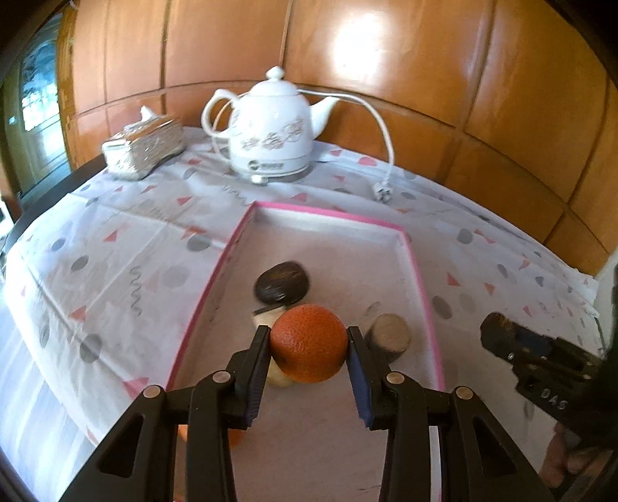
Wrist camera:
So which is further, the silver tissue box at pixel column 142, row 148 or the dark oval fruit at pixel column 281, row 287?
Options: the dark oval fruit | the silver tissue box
the silver tissue box
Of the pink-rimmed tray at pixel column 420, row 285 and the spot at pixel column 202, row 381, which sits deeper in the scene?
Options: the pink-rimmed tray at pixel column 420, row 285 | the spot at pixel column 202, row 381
the pink-rimmed tray at pixel column 420, row 285
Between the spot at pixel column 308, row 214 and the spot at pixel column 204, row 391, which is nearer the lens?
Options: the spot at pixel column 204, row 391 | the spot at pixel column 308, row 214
the spot at pixel column 204, row 391
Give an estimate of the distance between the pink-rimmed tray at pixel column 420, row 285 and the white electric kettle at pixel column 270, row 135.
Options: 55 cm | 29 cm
29 cm
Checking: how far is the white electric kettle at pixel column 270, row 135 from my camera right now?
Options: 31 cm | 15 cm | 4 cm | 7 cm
31 cm
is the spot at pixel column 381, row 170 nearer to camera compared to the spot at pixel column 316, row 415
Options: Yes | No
No
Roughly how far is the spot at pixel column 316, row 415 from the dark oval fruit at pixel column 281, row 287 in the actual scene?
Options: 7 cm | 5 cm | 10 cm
10 cm
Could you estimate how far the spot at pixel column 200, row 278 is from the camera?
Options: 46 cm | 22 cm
22 cm
